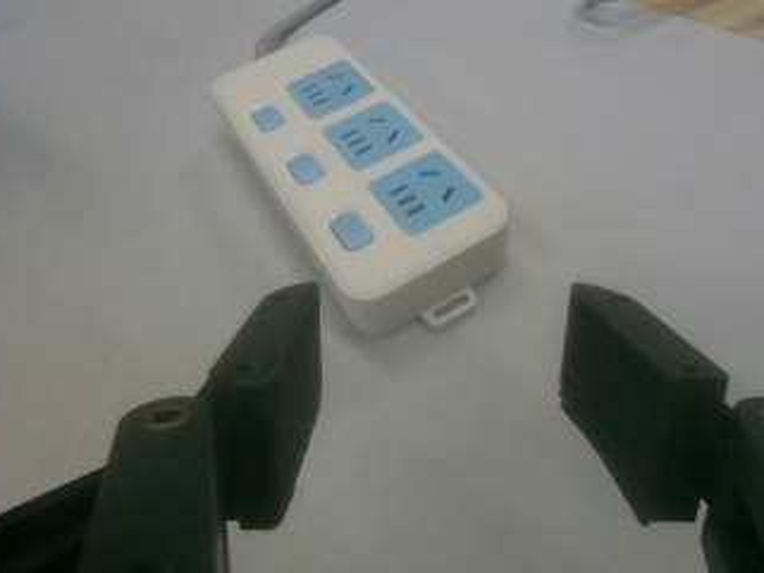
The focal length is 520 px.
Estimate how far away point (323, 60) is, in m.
0.261
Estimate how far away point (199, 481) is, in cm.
5.6
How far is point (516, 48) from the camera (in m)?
0.298
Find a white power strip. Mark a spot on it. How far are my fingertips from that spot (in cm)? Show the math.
Where the fingertips would meet: at (438, 316), depth ≈ 11.2 cm
White power strip: at (397, 216), depth ≈ 19.7 cm
Forward = object depth − fingertip depth = 19.7 − 11.2 = 8.5 cm
Right of the fingertips ≈ -0.9 cm
Down from the fingertips ≈ -3.3 cm
Distance = √(forward² + right² + down²) = √(8.5² + (-0.9)² + (-3.3)²) = 9.2 cm
